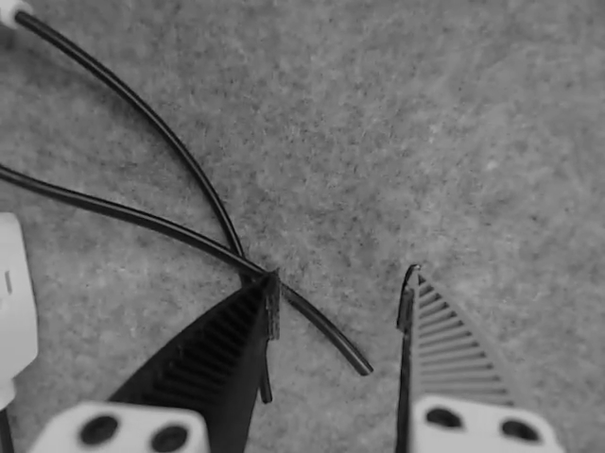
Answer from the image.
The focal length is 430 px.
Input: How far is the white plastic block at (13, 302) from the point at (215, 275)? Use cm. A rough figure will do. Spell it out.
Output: Six centimetres
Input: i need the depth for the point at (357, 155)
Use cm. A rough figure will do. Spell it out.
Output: Twelve centimetres
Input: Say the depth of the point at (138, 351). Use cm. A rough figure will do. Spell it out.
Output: Thirteen centimetres
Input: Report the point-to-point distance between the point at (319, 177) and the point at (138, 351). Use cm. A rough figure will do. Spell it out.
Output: Eight centimetres
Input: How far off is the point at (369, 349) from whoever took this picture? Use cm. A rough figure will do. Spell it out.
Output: Fourteen centimetres
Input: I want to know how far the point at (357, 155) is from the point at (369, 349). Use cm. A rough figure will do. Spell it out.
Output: Six centimetres
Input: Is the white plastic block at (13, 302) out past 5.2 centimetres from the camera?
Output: Yes
